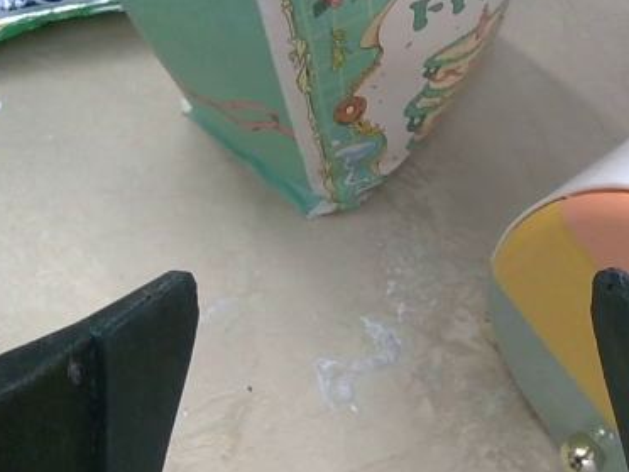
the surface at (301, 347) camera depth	402 mm.
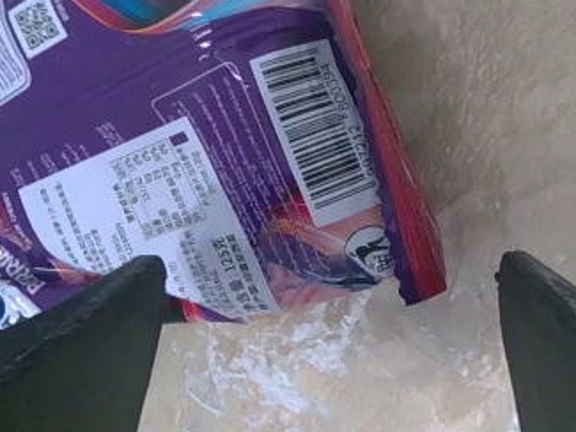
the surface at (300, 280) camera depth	152 mm.
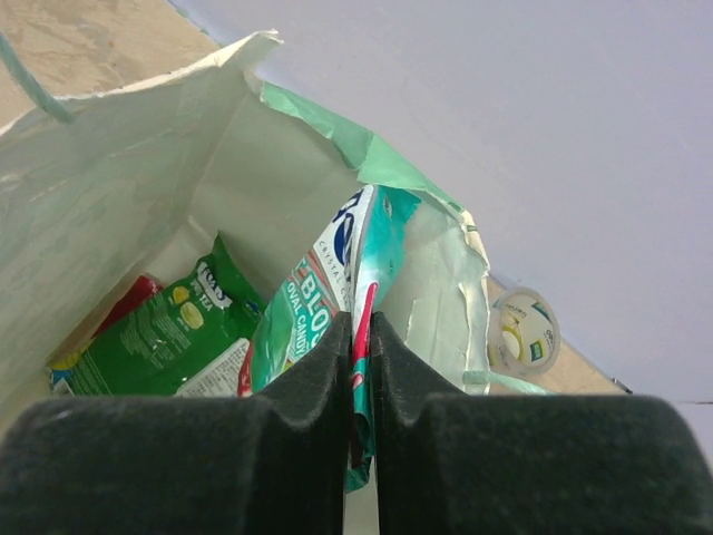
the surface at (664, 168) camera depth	346 mm.
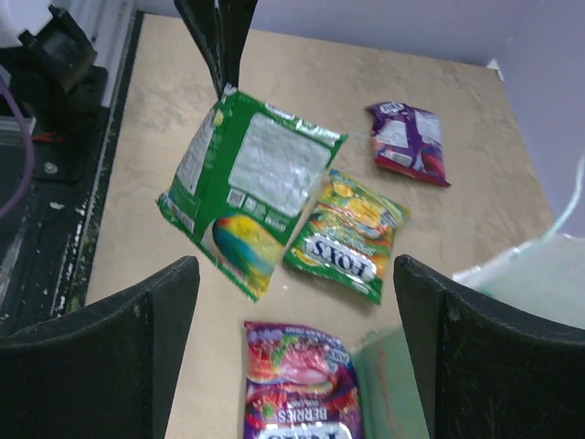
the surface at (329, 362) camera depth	389 mm.
